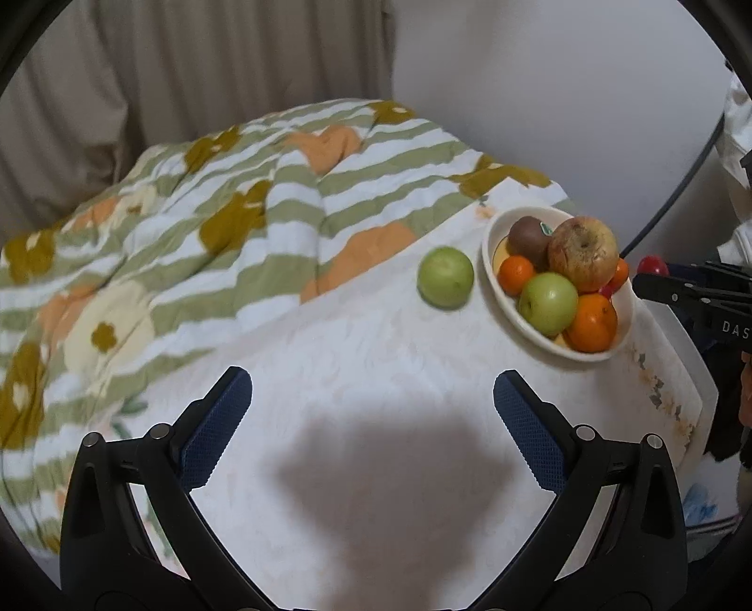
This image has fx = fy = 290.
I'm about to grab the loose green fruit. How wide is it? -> It measures about 50 mm.
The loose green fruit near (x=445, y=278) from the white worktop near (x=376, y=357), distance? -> 88 mm
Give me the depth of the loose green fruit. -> 237 mm.
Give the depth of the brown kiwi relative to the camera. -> I'd say 261 mm.
